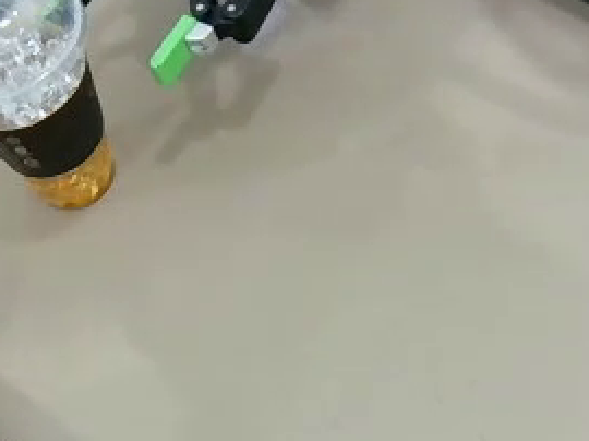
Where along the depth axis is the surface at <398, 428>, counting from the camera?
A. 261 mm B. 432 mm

B

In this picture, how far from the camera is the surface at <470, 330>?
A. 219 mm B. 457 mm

B

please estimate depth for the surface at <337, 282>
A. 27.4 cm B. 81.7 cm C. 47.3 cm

C

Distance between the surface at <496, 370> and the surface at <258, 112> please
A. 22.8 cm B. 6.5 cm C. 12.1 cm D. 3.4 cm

A

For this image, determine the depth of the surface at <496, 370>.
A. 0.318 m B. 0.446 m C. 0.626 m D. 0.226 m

B

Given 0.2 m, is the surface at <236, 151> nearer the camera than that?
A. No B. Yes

A

